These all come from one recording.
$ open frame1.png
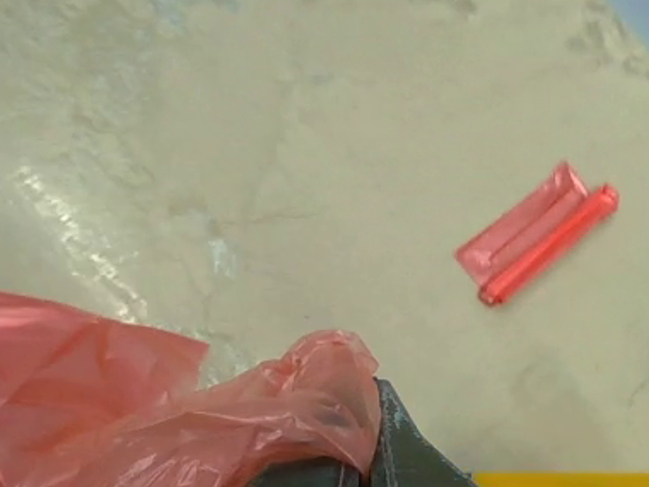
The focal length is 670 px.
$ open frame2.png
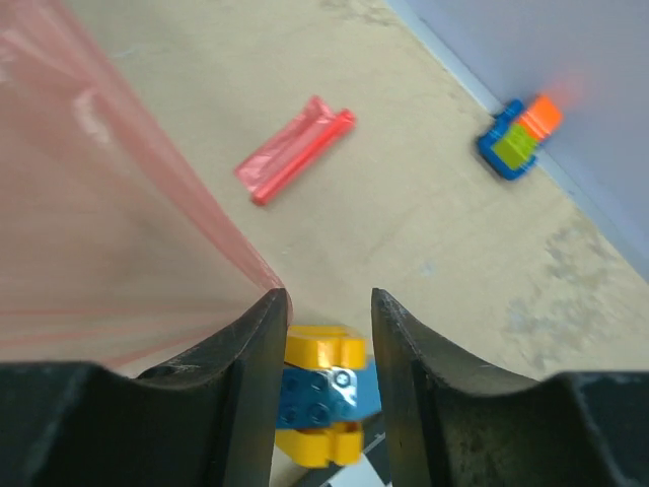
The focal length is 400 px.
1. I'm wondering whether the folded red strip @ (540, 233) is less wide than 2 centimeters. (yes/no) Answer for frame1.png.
No.
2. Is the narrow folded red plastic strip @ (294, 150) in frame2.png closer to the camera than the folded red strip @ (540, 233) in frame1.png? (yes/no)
Yes.
